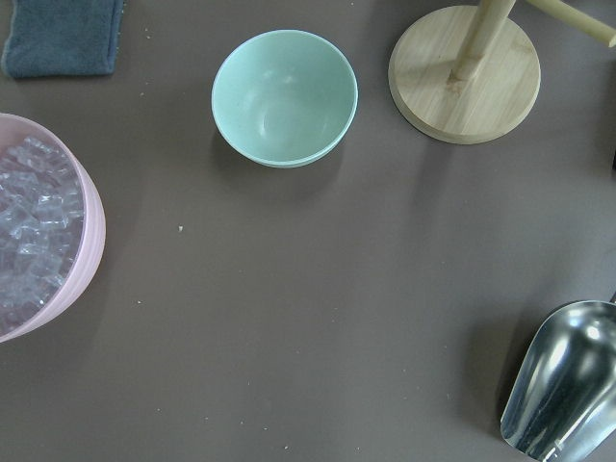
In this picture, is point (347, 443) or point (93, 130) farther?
point (93, 130)

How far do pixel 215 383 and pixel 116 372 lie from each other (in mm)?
96

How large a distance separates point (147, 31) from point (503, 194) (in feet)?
1.37

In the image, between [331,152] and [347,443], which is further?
[331,152]

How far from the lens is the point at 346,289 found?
42.5 centimetres

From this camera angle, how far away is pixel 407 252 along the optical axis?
429mm

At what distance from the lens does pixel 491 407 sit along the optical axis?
0.40 metres

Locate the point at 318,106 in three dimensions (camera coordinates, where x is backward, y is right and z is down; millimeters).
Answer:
(-447, 9, -124)

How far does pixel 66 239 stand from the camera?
0.39 meters

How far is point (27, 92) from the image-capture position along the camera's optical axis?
1.609ft

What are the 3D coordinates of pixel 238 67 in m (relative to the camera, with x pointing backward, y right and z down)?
(-0.425, -0.068, -0.155)

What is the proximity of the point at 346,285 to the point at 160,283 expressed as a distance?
0.598 ft

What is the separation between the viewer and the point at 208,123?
46.9 centimetres

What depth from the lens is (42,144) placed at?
0.39 meters

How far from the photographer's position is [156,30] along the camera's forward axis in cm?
49.5

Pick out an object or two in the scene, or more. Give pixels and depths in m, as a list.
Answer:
- metal scoop [563,390]: 0.379 m

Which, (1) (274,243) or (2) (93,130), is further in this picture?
(2) (93,130)

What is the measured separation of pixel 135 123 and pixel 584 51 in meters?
0.47
